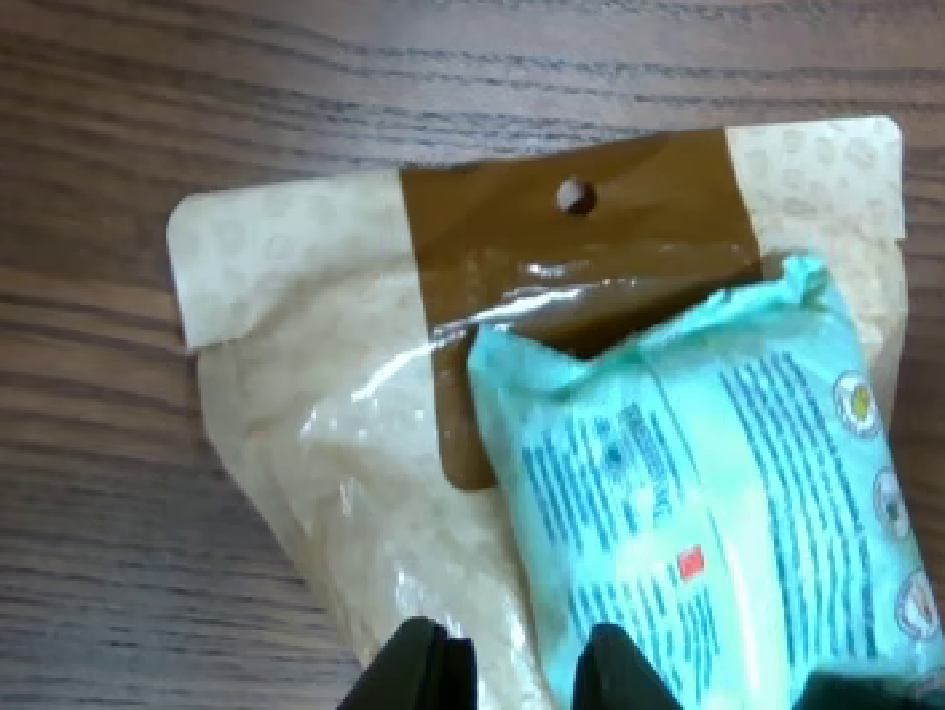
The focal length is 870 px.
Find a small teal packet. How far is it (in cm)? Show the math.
Pixel: (689, 451)
Opposite edges: (537, 614), (907, 517)
Apparent size = sqrt((907 - 537)^2 + (614 - 517)^2) = 383 px
Real size: about 7.2 cm
Depth = focal length * real size / apparent size = 870 * 7.2 / 383 = 16.4 cm
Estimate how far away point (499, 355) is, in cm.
16.4
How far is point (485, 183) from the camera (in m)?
0.170
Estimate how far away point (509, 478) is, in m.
0.159
